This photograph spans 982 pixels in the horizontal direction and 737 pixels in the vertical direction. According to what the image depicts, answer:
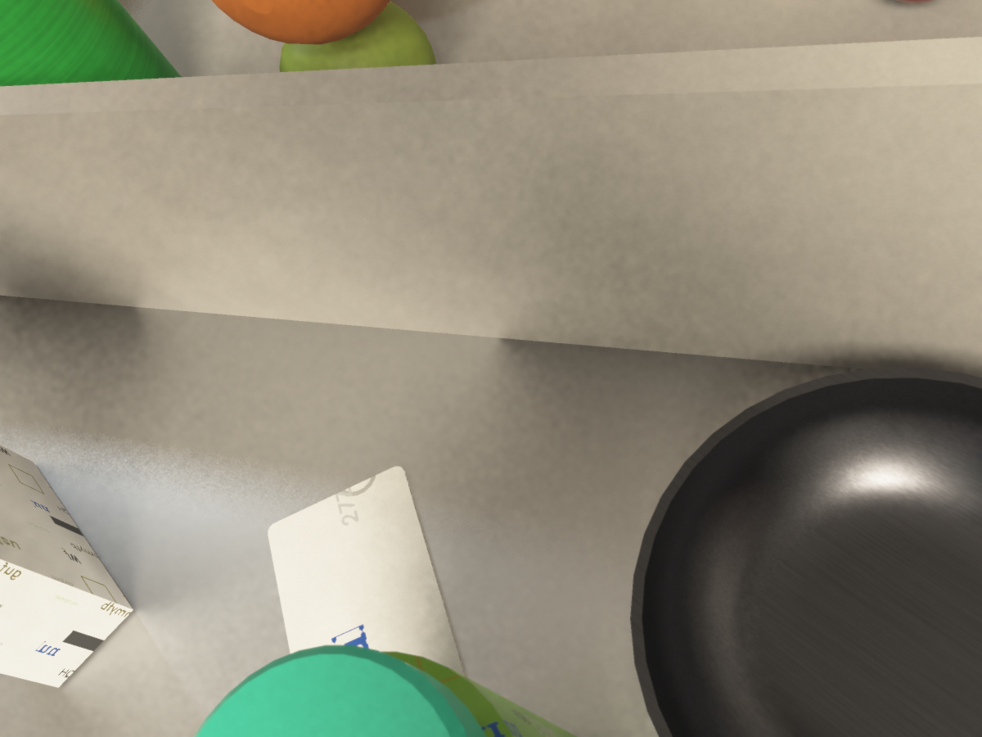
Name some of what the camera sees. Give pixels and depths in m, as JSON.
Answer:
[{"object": "card", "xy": [362, 574], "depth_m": 0.302}]

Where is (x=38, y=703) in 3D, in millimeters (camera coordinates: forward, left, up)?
(321, 159, -118)

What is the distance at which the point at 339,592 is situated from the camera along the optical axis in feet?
0.989

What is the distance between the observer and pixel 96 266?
0.372 m

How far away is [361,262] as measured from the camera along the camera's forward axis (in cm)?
30.6

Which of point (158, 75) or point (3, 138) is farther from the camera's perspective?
point (158, 75)

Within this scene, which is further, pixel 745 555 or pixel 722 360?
pixel 722 360

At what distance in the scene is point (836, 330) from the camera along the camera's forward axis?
10.39 inches

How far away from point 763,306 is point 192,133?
0.171 m

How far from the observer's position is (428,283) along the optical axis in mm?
306

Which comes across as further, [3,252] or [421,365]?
[3,252]

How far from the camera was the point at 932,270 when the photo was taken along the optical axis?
0.745ft

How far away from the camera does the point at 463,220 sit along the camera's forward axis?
10.44 inches

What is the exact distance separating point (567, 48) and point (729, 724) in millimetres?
272

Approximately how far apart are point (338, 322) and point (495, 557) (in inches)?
4.68

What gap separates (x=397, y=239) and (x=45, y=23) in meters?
0.189

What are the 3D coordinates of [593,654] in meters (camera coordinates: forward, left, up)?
(0.266, -0.030, -0.083)

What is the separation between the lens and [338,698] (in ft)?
0.497
